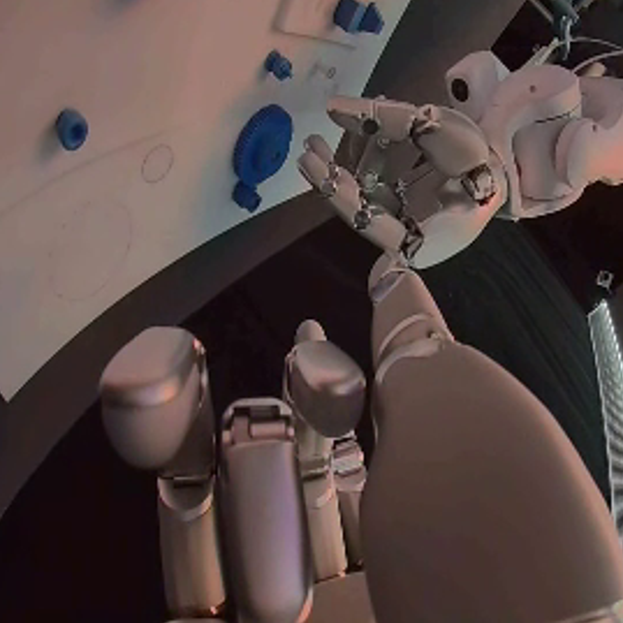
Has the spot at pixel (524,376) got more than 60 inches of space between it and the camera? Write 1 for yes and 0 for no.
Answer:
0
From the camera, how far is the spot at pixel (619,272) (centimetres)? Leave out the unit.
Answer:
185.3
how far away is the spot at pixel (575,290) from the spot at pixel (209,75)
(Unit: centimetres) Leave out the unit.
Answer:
300.7
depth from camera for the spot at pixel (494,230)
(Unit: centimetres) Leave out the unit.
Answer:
176.0
